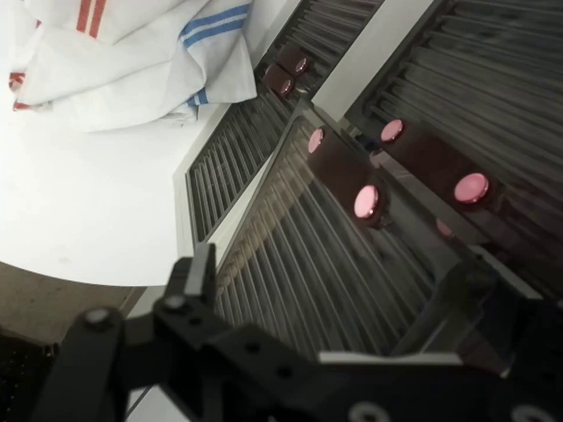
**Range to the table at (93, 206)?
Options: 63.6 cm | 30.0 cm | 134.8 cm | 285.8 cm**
63.6 cm

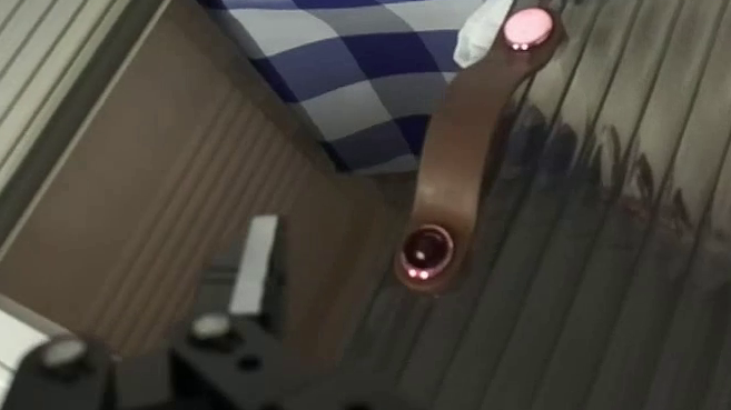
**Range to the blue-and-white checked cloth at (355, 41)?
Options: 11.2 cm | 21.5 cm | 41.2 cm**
41.2 cm

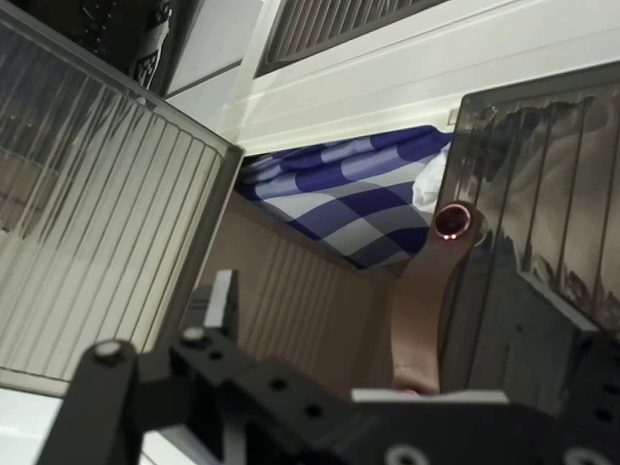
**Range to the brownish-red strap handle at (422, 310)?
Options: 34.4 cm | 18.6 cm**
18.6 cm

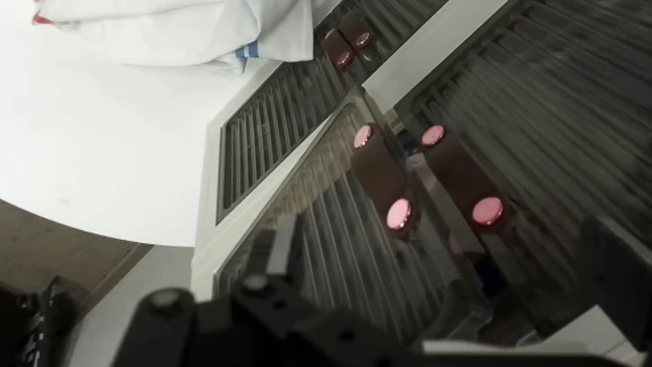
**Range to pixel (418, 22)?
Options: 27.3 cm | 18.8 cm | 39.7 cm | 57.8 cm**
39.7 cm

